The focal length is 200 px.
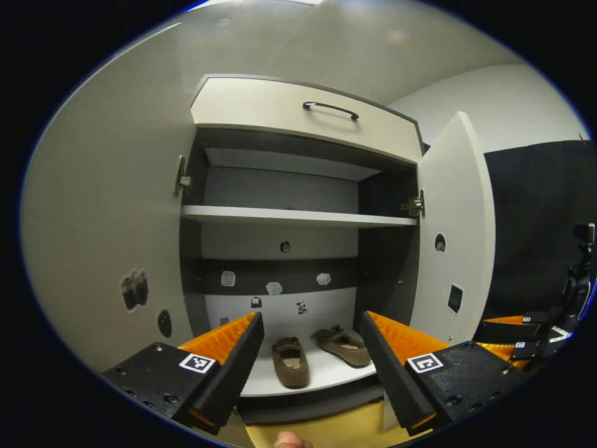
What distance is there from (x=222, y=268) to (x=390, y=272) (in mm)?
474

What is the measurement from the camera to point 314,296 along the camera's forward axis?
0.598m

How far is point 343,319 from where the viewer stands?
61.9cm

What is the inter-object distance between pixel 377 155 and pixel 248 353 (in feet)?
1.423

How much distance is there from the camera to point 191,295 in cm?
36.4

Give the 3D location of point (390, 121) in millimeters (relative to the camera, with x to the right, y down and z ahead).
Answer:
(216, -285, 385)

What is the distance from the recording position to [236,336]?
0.342ft

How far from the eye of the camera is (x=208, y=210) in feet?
0.977

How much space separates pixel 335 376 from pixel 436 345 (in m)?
0.484

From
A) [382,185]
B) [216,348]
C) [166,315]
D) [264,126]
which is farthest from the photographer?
[382,185]

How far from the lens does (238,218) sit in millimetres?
336

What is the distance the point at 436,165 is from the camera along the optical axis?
12.93 inches

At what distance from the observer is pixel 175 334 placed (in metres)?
0.183

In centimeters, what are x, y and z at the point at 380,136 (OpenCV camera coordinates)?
(17.7, -22.0, 37.0)

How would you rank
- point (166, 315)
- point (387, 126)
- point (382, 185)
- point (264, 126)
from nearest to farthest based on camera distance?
point (166, 315), point (264, 126), point (387, 126), point (382, 185)

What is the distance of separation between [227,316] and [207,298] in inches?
3.40

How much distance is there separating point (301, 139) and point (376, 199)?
1.121ft

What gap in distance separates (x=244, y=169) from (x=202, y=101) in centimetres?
30.8

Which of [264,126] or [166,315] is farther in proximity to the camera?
[264,126]

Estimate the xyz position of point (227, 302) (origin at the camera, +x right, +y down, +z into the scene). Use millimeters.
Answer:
(-215, 262, 521)

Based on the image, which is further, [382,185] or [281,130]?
[382,185]

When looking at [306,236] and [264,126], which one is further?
[306,236]

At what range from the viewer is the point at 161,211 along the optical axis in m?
0.200
